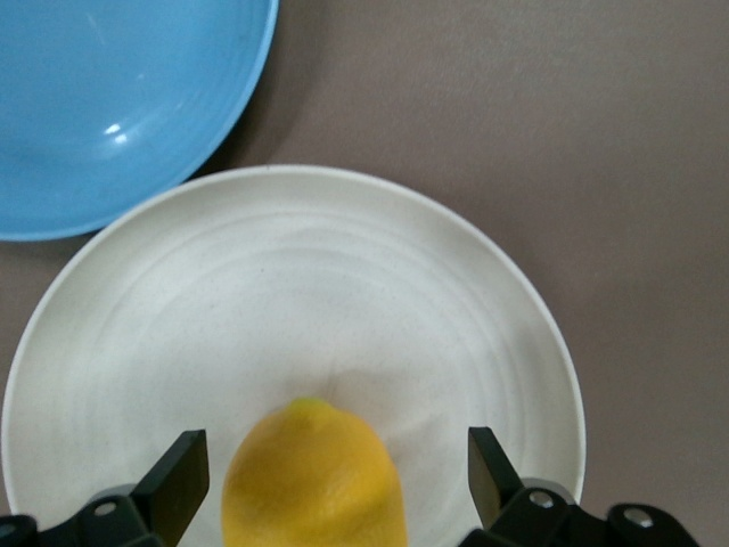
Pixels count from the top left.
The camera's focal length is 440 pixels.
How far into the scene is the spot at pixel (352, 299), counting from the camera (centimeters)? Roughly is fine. About 18 centimeters
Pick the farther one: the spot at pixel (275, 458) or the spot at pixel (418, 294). The spot at pixel (418, 294)
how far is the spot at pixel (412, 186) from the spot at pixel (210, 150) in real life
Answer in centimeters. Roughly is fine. About 8 centimeters
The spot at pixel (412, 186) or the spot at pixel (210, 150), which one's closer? The spot at pixel (210, 150)
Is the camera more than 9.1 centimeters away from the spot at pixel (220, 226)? Yes
